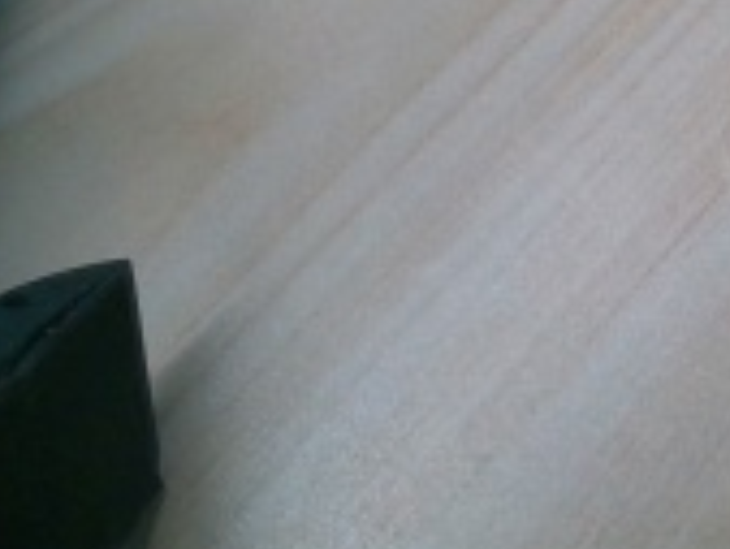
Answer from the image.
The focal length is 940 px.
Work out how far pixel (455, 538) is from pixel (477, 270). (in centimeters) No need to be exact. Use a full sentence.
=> As the crow flies, pixel (455, 538) to pixel (477, 270) is 3cm.
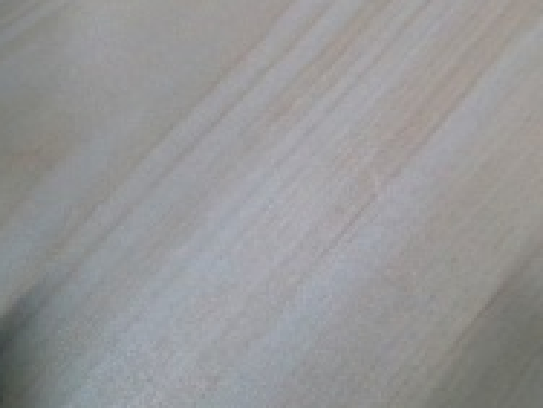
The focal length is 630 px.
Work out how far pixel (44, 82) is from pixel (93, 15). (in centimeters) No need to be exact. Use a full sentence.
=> As the crow flies, pixel (44, 82) to pixel (93, 15) is 2cm.
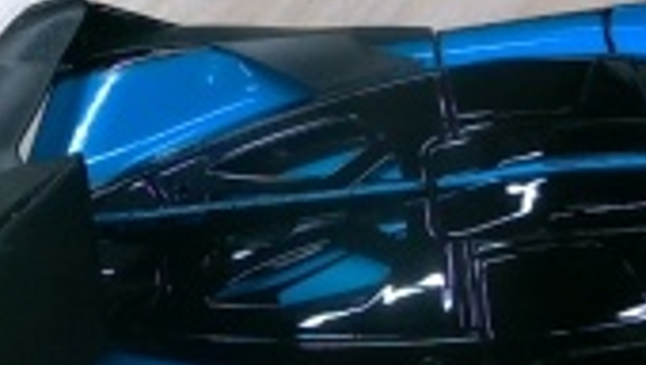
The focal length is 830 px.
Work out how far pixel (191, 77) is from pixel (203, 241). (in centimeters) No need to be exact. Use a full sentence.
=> As the crow flies, pixel (191, 77) to pixel (203, 241) is 2cm.
